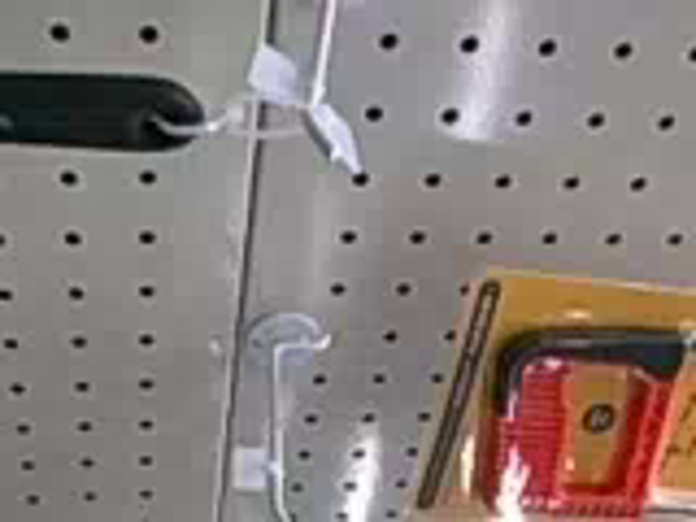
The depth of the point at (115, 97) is nine inches.
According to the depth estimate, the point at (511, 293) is fourteen inches from the camera.
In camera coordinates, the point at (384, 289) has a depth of sixteen inches.
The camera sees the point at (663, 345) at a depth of fifteen inches.
